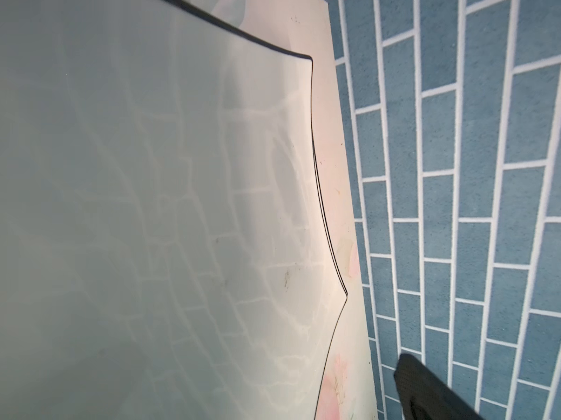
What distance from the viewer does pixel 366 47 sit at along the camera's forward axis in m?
0.307

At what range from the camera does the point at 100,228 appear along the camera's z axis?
10.3 centimetres

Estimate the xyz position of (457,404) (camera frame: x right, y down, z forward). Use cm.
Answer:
(5.0, 5.2, 6.1)

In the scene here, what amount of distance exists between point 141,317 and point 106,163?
6.7cm

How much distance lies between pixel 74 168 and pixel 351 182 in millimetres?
338

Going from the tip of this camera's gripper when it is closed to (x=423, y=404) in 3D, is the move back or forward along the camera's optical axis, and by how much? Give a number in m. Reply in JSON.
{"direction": "back", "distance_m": 0.023}

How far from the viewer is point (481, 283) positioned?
316 millimetres

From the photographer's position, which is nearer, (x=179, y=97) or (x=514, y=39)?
(x=179, y=97)

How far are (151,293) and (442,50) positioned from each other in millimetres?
352

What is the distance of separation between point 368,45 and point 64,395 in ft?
1.270

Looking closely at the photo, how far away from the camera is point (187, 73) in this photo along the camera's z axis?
14.0 cm

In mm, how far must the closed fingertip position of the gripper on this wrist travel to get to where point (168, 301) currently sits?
72

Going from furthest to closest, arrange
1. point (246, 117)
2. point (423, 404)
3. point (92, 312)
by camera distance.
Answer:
point (246, 117)
point (92, 312)
point (423, 404)

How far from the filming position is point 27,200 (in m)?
0.087

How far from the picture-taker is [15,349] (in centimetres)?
8.0

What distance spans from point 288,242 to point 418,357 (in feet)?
1.283

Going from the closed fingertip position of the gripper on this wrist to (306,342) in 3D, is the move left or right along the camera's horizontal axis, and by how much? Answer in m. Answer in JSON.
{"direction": "right", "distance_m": 0.025}

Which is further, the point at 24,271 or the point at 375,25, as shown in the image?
the point at 375,25

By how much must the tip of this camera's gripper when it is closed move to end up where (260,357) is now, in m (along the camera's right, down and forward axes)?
(-0.018, 0.050, 0.089)

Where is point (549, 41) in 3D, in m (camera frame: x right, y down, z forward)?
(0.253, -0.147, 0.225)

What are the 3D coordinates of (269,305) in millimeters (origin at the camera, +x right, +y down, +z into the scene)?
(-9, 74, 190)

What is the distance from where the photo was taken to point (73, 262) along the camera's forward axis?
0.310 feet

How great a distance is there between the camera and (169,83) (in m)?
0.131

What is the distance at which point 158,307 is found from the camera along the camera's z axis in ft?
0.390

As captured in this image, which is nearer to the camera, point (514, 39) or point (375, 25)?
point (514, 39)

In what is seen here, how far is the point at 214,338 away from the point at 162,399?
7.6 cm

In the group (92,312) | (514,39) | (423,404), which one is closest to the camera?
(423,404)
